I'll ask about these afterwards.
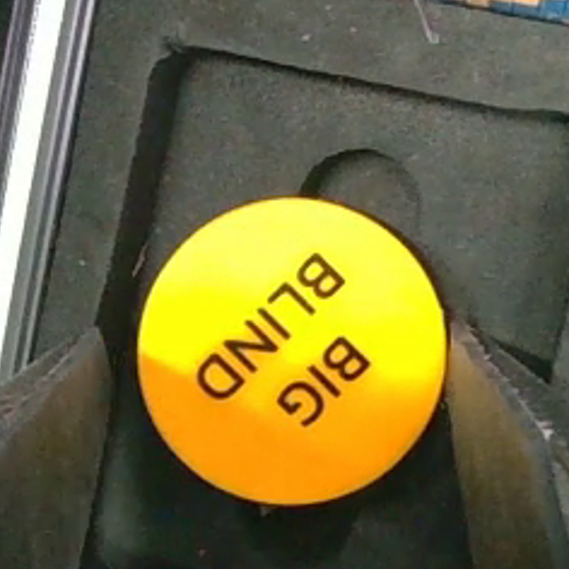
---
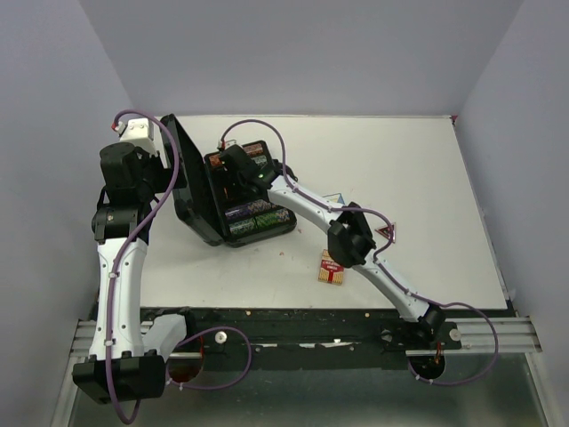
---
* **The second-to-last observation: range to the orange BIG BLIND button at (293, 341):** 13.8 cm
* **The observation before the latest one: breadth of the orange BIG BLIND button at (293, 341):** 4.6 cm
